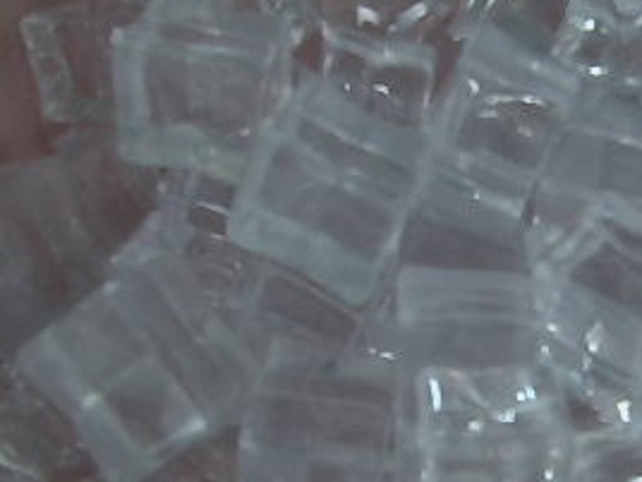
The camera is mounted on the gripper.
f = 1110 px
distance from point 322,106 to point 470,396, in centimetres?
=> approximately 5.2 centimetres
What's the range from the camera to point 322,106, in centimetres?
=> approximately 18.0 centimetres
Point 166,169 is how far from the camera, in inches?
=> approximately 7.2 inches
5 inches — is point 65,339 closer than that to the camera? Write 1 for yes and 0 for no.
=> 0
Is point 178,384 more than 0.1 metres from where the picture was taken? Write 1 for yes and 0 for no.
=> 1
